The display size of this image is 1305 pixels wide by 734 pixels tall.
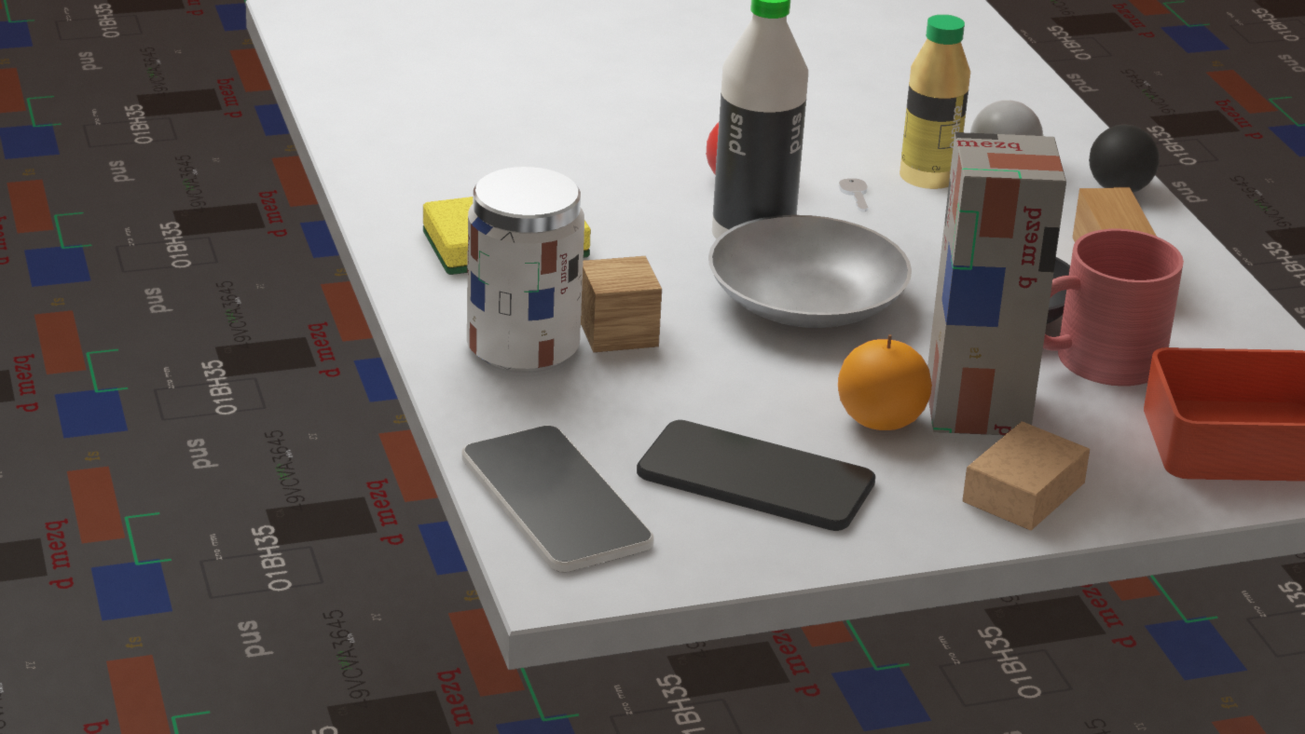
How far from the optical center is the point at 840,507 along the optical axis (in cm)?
179.0

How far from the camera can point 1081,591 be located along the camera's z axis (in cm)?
310.1

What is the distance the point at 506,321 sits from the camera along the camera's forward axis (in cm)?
190.7

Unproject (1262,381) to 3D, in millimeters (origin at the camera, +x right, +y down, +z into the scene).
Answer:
(437, 10, 1930)

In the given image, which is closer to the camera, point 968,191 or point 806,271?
point 968,191

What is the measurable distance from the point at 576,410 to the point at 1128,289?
40.1 centimetres

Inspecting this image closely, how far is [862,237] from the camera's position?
2.07 meters

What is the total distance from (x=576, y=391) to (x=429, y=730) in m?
1.01

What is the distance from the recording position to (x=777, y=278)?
2.06 m

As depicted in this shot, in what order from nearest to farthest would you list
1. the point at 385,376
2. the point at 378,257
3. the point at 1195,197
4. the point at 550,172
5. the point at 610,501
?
the point at 610,501 < the point at 550,172 < the point at 378,257 < the point at 385,376 < the point at 1195,197

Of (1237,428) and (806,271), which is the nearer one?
(1237,428)

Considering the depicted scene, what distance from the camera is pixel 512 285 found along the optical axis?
6.202ft

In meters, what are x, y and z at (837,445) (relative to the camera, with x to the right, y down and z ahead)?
(0.128, 0.055, 1.869)

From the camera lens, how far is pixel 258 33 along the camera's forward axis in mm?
2408

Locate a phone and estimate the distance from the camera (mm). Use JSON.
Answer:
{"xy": [556, 498], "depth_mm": 1783}

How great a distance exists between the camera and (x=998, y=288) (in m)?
1.83

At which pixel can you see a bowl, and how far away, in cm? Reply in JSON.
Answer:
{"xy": [809, 269], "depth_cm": 207.2}

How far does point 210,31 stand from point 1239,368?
2672mm

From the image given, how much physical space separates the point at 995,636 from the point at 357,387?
891mm
